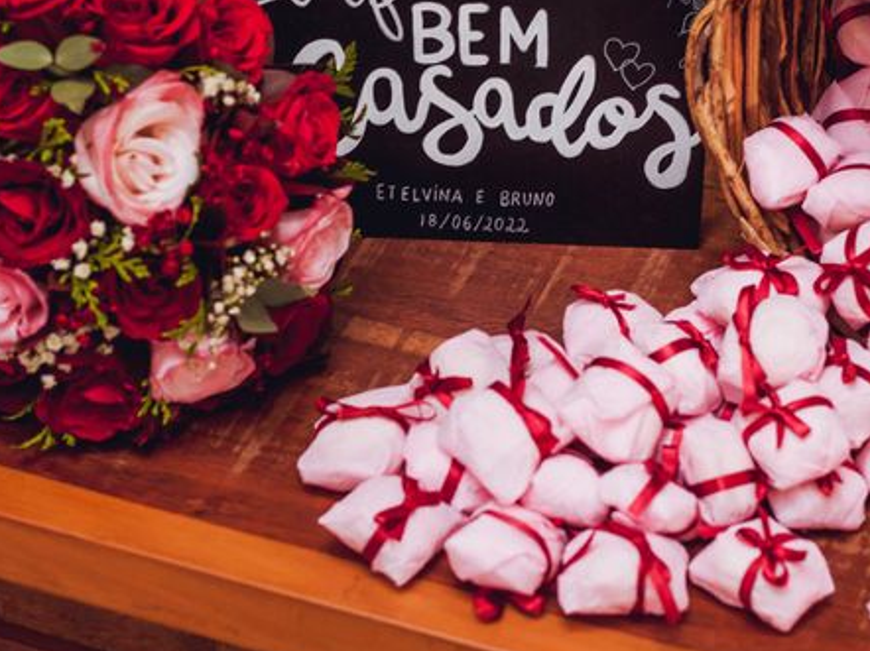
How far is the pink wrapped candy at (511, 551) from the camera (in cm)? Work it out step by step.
Edges: (443, 547), (564, 547)
True size ≈ 8.3 cm
Size in pixels = 564 − 443 = 121 px
Focal length ≈ 1610 px
Distance = focal length × true size ÷ size in pixels = 1610 × 8.3 ÷ 121 = 110.4 cm
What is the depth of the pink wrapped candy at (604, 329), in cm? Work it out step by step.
Edges: (562, 318), (661, 318)
True size ≈ 7.8 cm
Size in pixels = 661 − 562 = 99 px
Distance = focal length × true size ÷ size in pixels = 1610 × 7.8 ÷ 99 = 126.8 cm
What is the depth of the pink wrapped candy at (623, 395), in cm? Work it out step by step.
Edges: (654, 361), (589, 450)
True size ≈ 7.9 cm
Size in pixels = √((654 − 589)² + (450 − 361)²) = 110 px
Distance = focal length × true size ÷ size in pixels = 1610 × 7.9 ÷ 110 = 115.6 cm
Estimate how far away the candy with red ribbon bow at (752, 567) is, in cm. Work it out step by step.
Edges: (710, 539), (823, 601)
True size ≈ 8.9 cm
Size in pixels = √((823 − 710)² + (601 − 539)²) = 129 px
Distance = focal length × true size ÷ size in pixels = 1610 × 8.9 ÷ 129 = 111.1 cm
